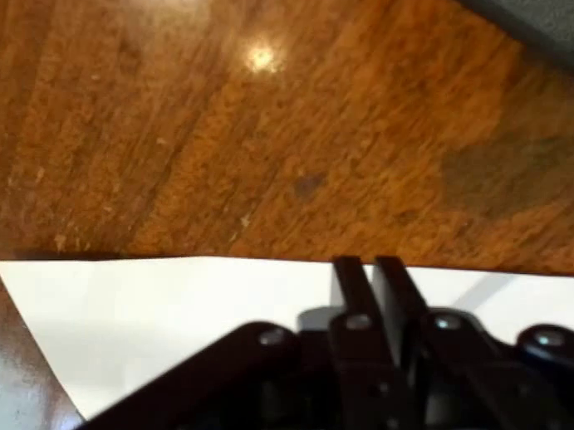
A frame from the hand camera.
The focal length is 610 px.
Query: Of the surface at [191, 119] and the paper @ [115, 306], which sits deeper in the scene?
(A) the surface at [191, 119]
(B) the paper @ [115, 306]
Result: (B)
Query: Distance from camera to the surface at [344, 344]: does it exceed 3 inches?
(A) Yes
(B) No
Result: (A)
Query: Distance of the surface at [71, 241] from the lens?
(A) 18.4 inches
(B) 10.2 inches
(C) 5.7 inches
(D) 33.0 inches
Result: (B)
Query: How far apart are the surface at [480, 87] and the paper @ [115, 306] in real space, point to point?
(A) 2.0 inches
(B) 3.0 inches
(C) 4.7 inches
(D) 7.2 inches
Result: (D)
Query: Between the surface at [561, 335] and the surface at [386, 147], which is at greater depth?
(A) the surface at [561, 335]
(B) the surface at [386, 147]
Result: (B)
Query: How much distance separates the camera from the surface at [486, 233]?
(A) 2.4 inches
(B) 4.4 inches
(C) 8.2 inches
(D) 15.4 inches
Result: (C)
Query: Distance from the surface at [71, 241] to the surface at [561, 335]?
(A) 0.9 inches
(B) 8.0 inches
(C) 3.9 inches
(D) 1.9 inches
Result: (B)
